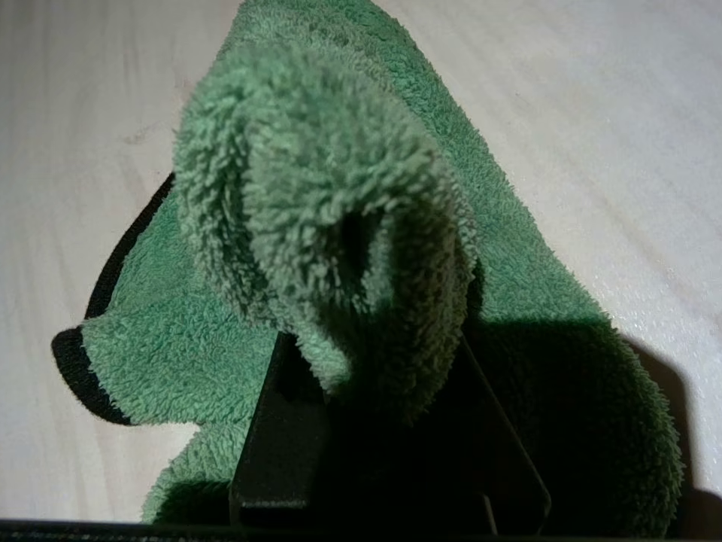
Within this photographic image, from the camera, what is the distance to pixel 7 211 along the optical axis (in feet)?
0.612

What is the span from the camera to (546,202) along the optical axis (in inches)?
5.41

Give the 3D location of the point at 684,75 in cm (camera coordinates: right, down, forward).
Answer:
(8.6, -5.2, 13.9)

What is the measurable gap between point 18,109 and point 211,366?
6.72 inches

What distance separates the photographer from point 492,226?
118mm

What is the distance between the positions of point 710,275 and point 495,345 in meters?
0.057

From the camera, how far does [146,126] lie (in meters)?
0.181

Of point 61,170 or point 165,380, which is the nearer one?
point 165,380

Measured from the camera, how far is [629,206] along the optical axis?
5.21 inches

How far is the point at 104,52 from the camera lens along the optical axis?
198 mm

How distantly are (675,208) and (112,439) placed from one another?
17.2 centimetres

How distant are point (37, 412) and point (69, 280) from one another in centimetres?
4.7

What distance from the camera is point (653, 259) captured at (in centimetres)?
12.7

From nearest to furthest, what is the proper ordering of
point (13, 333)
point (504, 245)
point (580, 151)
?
point (504, 245)
point (580, 151)
point (13, 333)

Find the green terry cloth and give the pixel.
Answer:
(324,187)

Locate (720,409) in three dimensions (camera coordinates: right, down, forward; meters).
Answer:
(0.080, 0.031, 0.115)

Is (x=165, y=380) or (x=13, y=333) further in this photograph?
(x=13, y=333)

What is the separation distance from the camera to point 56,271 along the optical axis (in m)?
0.171
